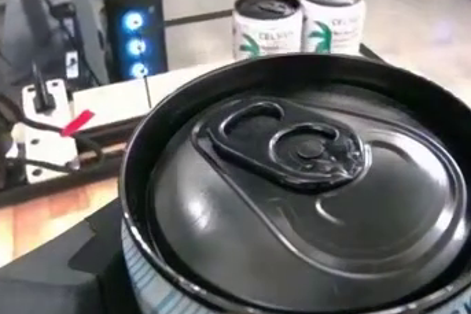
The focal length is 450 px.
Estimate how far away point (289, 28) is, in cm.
35.2
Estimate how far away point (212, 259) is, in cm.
6.3
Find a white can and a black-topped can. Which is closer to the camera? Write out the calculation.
White can: pixel (334, 4), depth ~ 37.2 cm
Black-topped can: pixel (317, 200), depth ~ 6.7 cm
Depths: 6.7 < 37.2
Answer: black-topped can
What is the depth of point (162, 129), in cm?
8.4
